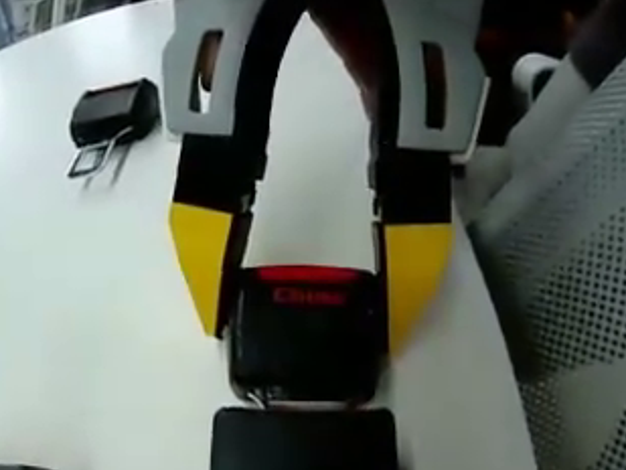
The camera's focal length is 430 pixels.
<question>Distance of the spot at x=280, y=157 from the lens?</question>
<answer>22.6 centimetres</answer>
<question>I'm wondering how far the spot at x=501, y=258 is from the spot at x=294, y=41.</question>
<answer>24.6 centimetres</answer>
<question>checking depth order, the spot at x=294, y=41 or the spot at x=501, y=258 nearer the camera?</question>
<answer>the spot at x=501, y=258</answer>
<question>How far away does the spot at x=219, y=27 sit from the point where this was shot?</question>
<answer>12.3 centimetres</answer>
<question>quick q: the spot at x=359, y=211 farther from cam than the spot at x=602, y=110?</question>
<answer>yep</answer>
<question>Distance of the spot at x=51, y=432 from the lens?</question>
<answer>12.7 centimetres</answer>
